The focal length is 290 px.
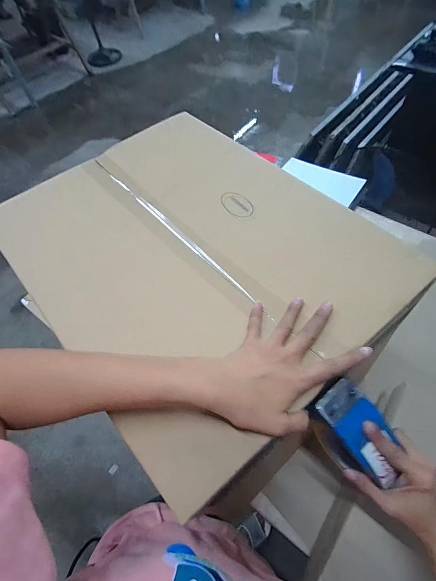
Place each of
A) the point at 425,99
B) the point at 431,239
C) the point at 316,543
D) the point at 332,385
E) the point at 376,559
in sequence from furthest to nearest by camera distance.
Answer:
the point at 425,99 > the point at 431,239 > the point at 316,543 > the point at 376,559 > the point at 332,385

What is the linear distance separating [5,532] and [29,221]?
0.485 metres

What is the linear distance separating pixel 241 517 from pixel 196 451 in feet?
1.203

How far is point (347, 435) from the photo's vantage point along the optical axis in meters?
0.304

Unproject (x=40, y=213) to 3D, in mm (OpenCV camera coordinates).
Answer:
(-299, -122, 527)

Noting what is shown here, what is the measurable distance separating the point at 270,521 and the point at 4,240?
67.5 centimetres

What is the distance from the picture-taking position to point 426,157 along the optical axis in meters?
2.063

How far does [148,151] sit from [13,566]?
566 millimetres

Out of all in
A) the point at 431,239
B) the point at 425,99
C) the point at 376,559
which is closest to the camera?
the point at 376,559

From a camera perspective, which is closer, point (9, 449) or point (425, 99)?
point (9, 449)

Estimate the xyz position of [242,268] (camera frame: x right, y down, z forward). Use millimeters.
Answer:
(34, -25, 391)

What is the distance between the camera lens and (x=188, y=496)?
0.744 feet

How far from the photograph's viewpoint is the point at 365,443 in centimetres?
30.4

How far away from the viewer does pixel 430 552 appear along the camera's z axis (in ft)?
0.921

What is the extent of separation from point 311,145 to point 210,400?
2.408 m

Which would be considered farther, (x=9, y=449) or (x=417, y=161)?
(x=417, y=161)

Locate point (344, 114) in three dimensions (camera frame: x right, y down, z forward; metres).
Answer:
(0.942, -1.258, 2.311)

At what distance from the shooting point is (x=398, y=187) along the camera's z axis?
222.6 centimetres

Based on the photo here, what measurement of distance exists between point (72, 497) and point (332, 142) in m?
2.701

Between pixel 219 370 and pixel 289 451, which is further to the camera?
pixel 289 451

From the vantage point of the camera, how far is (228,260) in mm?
401

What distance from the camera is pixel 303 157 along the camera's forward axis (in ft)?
7.509

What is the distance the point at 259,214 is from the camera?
0.434 metres
